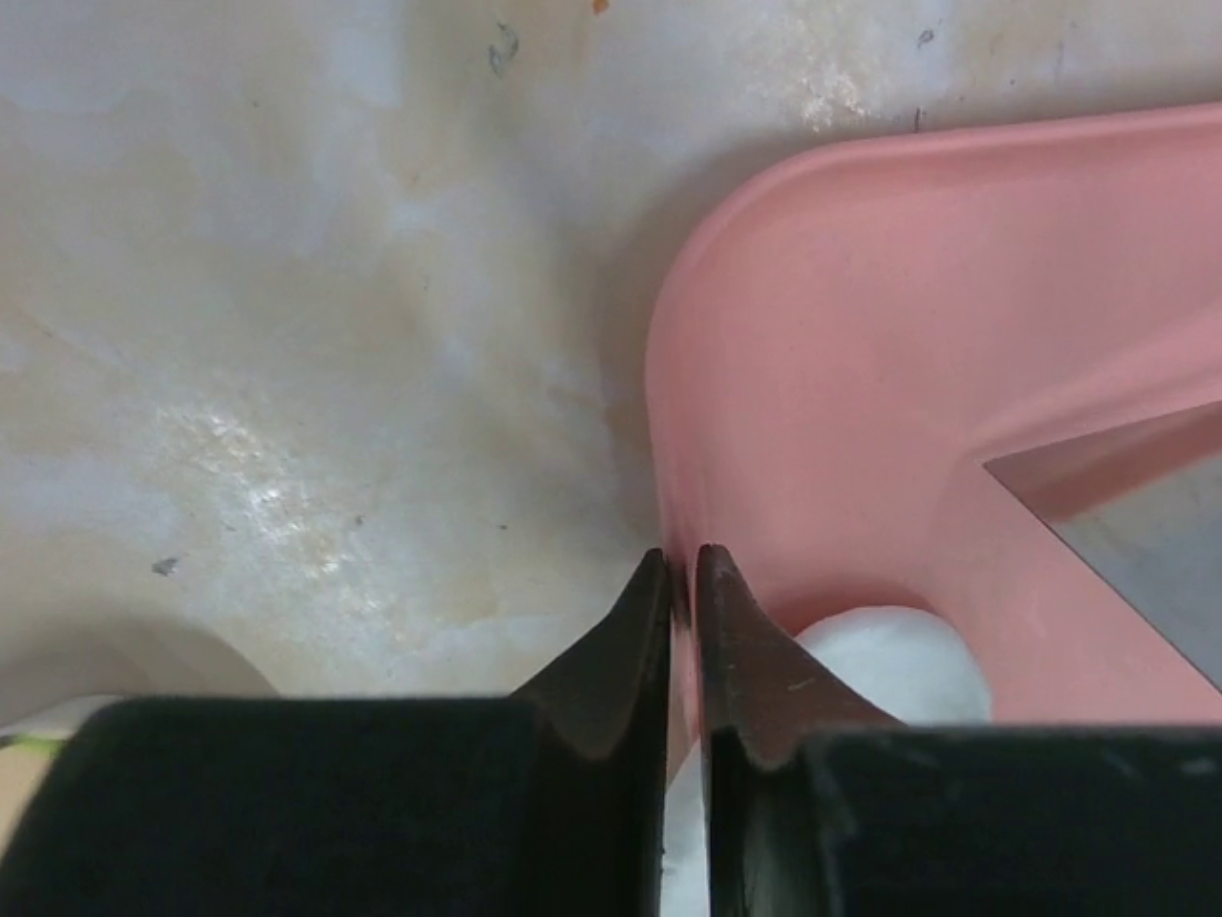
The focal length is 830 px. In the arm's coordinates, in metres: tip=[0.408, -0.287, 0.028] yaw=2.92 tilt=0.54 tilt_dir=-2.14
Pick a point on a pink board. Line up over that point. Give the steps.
Pink board: pixel (959, 297)
Spot straight below the gripper: (680, 544)
Gap right in the picture ~ 0.050 m
Gap up in the picture ~ 0.046 m
Picture right, in the arm's axes = (cos(yaw), sin(yaw)) = (cos(2.92), sin(2.92)) = (-0.976, 0.220)
Picture up, in the arm's axes = (-sin(yaw), cos(yaw)) = (-0.220, -0.976)
Move = gap right * picture right + gap up * picture up = 0.050 * (-0.976, 0.220) + 0.046 * (-0.220, -0.976) = (-0.059, -0.034) m
New position = tip + move = (0.408, -0.287) + (-0.059, -0.034) = (0.349, -0.321) m
Distance to move = sqrt((-0.059)**2 + (-0.034)**2) = 0.068 m
Already lined up (within 0.02 m)? 0.068 >= 0.02, so no
